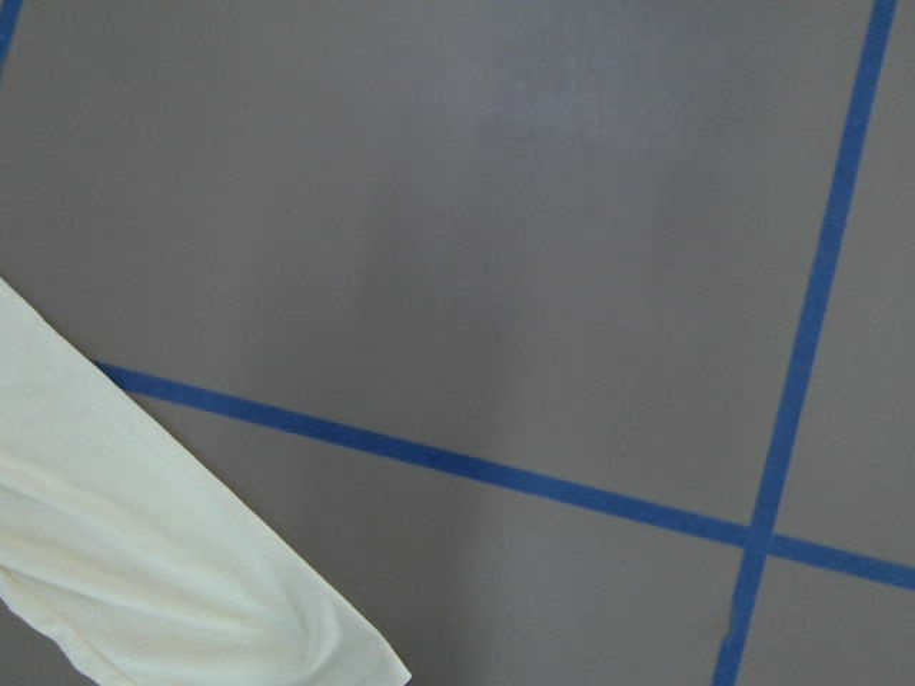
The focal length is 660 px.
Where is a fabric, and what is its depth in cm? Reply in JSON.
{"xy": [135, 560], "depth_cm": 30.5}
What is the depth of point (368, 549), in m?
0.304
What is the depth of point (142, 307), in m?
0.311
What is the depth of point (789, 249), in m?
0.295
